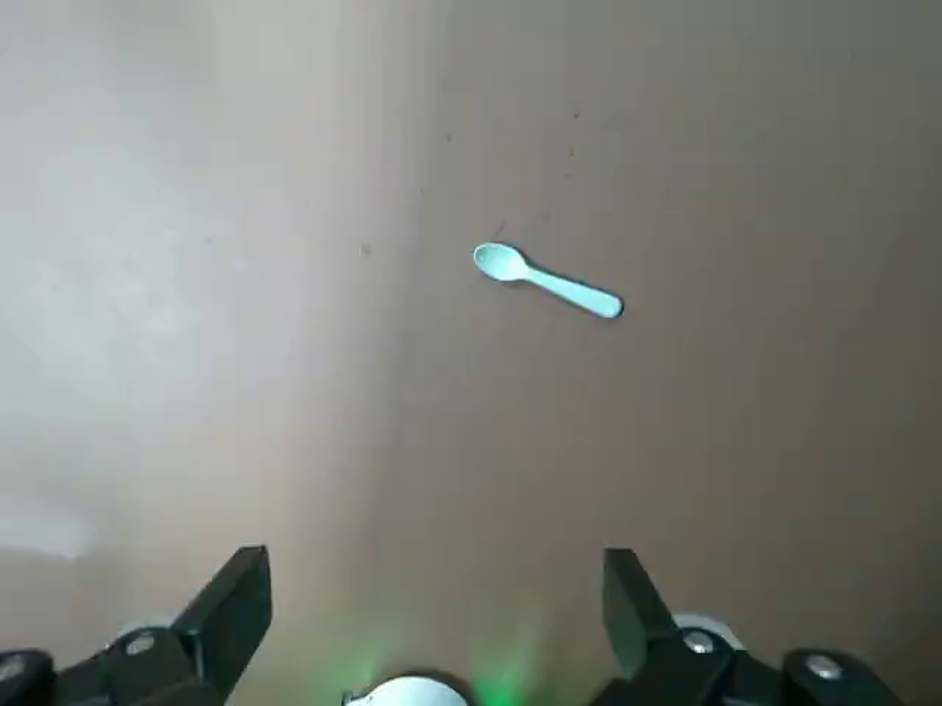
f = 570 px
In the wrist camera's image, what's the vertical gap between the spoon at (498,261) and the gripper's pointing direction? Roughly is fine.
Estimate: 10 cm up.
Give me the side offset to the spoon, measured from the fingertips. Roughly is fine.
3 cm to the right, more or less.
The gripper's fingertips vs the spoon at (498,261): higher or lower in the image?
In the image, the gripper's fingertips appear lower than the spoon at (498,261).
